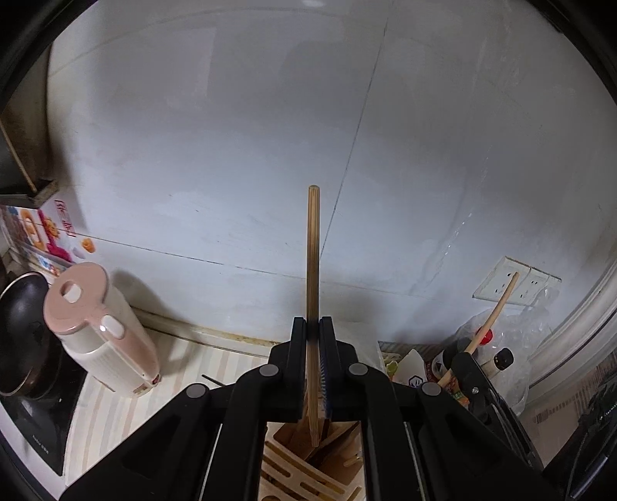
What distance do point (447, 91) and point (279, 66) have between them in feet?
0.496

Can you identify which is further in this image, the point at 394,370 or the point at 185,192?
the point at 394,370

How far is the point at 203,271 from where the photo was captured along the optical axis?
31.8cm

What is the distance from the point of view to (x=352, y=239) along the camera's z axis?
0.269 metres

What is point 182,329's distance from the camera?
0.421 m

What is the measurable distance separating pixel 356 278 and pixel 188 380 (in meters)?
0.370

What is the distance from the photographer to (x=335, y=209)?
0.244 m

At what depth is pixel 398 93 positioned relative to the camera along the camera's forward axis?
0.517 ft

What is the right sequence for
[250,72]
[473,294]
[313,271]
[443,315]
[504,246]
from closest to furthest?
[313,271] → [250,72] → [504,246] → [473,294] → [443,315]

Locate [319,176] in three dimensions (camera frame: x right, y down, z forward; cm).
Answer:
(0.9, -8.3, 22.0)

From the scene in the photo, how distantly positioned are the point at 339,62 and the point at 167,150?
18.9 cm

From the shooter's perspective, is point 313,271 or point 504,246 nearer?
point 313,271

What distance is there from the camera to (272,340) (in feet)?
1.434

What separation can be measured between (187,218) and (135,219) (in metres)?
0.093

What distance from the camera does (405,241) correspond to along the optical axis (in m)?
0.266

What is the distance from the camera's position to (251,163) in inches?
8.39

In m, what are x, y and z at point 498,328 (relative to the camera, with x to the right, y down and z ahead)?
(0.397, 0.142, 0.369)

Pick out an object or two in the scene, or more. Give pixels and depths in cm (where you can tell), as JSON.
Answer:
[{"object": "dark wok", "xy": [19, 328]}, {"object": "slotted wooden utensil holder", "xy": [301, 474]}, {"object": "pink-lidded kettle", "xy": [100, 331]}, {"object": "wooden chopstick", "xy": [313, 251], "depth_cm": 11.8}]
